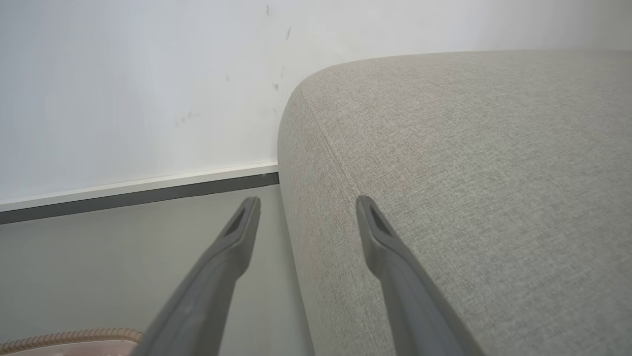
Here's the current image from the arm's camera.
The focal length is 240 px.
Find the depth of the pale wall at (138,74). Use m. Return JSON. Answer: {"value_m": 0.410}
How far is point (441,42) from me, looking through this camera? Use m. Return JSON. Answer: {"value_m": 0.472}
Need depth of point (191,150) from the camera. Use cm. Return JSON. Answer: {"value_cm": 52.9}
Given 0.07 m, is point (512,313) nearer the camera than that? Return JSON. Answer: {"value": false}
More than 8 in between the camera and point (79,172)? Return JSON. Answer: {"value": true}
